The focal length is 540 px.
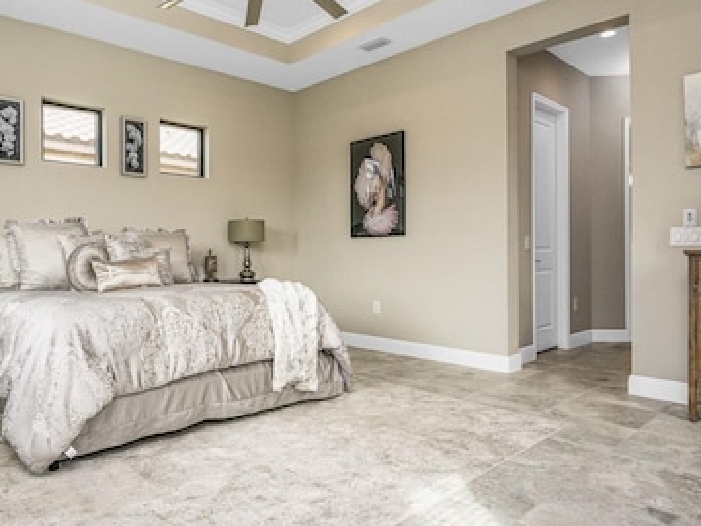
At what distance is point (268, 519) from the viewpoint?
2.09 m

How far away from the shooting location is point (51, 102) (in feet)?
14.5

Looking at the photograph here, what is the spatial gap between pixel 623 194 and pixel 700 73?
3145 mm

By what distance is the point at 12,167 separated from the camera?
416 cm

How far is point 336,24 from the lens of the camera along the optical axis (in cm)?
509

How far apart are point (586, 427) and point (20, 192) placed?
14.7 feet

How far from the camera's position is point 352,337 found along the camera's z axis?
19.7 feet

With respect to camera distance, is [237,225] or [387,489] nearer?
[387,489]

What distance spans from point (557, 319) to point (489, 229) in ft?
5.92

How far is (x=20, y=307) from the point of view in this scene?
2.81 m

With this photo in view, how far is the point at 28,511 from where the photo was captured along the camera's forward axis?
6.62 ft

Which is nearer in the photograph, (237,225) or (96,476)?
(96,476)

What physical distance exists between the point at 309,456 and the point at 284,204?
414cm

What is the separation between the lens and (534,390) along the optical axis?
4213mm

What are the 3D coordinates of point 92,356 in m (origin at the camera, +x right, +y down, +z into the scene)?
(-1.28, 0.46, 2.53)

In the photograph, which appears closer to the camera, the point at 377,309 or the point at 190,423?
the point at 190,423

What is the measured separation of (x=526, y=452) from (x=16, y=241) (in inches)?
143

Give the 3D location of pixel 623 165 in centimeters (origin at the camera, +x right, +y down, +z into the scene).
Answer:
(313, -116, 676)

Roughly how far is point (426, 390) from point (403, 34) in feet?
10.3

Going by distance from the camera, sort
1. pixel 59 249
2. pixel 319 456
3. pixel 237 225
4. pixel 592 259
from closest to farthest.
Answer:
pixel 319 456 < pixel 59 249 < pixel 237 225 < pixel 592 259

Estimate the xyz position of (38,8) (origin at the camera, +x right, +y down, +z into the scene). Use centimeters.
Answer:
(-252, -204, 398)

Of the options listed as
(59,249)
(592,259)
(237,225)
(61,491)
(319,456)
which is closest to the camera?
(61,491)

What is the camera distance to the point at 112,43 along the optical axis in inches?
187
